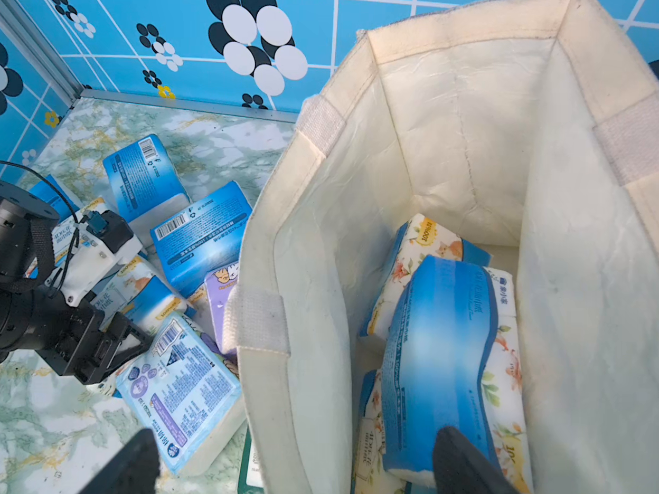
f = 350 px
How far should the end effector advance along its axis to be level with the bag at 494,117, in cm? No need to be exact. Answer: 25 cm
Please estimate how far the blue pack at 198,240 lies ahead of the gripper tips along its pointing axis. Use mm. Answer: 343 mm
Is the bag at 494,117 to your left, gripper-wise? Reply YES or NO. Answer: NO
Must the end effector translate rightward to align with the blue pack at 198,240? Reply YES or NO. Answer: NO
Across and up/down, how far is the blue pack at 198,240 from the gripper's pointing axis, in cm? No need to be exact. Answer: left: 12 cm, down: 11 cm
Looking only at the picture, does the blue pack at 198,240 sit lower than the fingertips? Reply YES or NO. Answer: NO
